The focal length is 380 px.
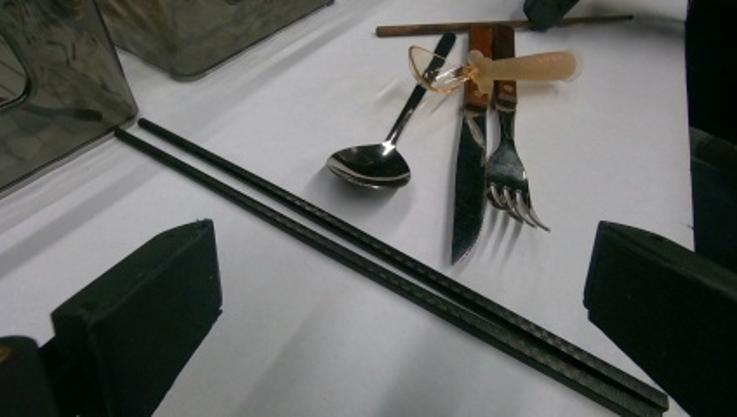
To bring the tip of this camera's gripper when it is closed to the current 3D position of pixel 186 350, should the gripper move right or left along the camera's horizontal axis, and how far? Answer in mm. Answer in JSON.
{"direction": "left", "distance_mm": 46}

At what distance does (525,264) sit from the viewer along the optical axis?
0.161 meters

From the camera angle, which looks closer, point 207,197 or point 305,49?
point 207,197

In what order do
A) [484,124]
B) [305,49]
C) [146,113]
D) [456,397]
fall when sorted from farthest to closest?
[305,49], [484,124], [146,113], [456,397]

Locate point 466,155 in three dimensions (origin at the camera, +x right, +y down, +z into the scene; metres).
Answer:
(0.049, -0.027, 0.189)

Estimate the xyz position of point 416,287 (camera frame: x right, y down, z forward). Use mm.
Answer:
(18, 30, 145)

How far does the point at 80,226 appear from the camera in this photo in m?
0.143

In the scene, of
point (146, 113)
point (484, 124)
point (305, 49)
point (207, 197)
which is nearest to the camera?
point (207, 197)

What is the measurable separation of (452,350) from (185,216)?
0.116 meters

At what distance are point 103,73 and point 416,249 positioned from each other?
0.485ft

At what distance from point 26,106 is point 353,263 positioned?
0.132 meters

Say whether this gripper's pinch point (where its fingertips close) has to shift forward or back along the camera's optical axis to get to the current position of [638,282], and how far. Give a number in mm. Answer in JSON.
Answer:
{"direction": "back", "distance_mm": 44}

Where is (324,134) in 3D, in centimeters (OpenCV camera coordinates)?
(-2.3, -3.8, 19.2)

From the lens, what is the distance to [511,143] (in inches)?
7.92

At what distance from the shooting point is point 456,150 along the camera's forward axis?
199 mm

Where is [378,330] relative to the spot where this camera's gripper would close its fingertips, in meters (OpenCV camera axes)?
(-0.006, 0.036, 0.021)

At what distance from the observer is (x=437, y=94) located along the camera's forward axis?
0.747 feet

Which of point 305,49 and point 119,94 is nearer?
point 119,94

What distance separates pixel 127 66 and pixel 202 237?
17.9 centimetres

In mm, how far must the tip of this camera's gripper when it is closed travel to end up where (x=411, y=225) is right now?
52

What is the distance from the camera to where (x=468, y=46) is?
0.259 metres

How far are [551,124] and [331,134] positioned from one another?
135 mm

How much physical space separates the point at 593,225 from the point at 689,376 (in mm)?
132

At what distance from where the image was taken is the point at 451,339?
0.446 ft

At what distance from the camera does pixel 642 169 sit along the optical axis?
21.3cm

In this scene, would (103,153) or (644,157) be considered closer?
(103,153)

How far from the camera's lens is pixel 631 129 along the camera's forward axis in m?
0.236
